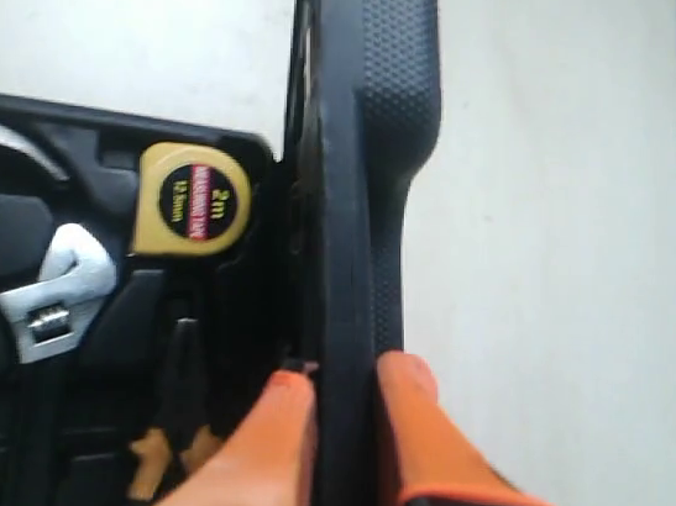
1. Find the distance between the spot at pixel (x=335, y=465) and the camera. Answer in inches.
4.0 inches
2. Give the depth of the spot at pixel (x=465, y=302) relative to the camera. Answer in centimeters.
42.4 centimeters
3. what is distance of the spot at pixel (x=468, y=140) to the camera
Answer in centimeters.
45.0 centimeters
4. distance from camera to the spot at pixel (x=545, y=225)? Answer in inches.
18.5 inches
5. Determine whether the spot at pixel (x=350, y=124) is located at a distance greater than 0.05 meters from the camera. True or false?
True
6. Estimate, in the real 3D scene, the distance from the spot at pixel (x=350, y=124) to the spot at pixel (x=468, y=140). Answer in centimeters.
35.0 centimeters
